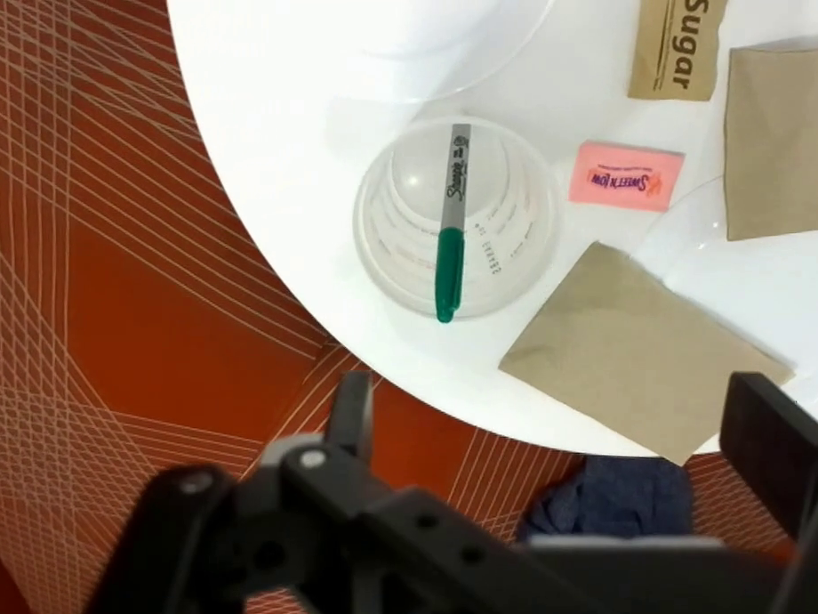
How long is the pink packet at 625,176 (inches)?
2.4 inches

From the camera, how far is the brown napkin at 641,346 (inches)?
17.1 inches

Using depth, how far is the sugar packet at 676,49 from the pen at 451,266 (inches)?
7.3 inches

Does a 3 inches opening suffice to grasp the pink packet at 625,176 across its width? (yes/no)
yes

Give the 3D distance separating the brown napkin at 641,346 and the pink packet at 625,176. [inches]
4.5 inches

Which sits closer to the camera, the pen at 451,266 or the sugar packet at 676,49, in this frame?
the pen

What's the depth of the pink packet at 625,176 in this frame (inches)?
15.3 inches

